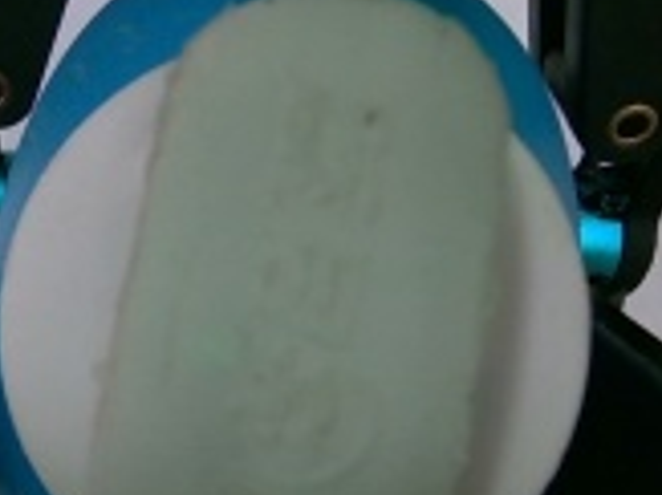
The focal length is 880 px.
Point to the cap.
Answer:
(290, 310)

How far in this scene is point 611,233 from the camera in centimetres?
13.5

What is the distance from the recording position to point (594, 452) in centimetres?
9.7

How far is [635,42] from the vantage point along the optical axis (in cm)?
11.3

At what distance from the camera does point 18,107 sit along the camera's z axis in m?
0.111

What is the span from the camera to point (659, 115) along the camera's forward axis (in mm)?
118

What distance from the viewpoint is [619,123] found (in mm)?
121

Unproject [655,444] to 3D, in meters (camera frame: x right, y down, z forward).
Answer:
(0.029, 0.018, 0.088)

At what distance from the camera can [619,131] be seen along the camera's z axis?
121 mm

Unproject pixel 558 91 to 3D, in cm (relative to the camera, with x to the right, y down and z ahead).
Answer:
(2.8, -2.0, 12.2)

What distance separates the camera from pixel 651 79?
4.55 inches
